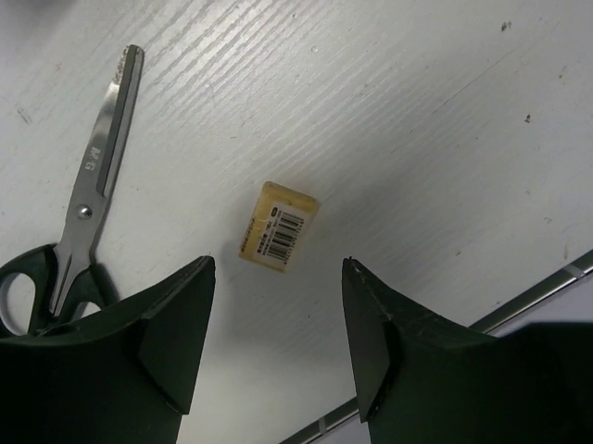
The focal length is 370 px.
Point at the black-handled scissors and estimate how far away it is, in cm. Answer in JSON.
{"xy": [62, 270], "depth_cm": 16.7}
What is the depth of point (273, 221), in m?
0.144
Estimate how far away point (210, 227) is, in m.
0.161
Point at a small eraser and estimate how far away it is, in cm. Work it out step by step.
Position in the image: (284, 212)
Endpoints: (265, 265), (293, 191)
Span in pixels = sqrt((293 - 265)^2 + (265 - 191)^2) = 79 px
Physical span: about 3.3 cm
Depth = focal length * physical span / span in pixels = 370 * 3.3 / 79 = 15.5 cm
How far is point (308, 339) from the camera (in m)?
0.180
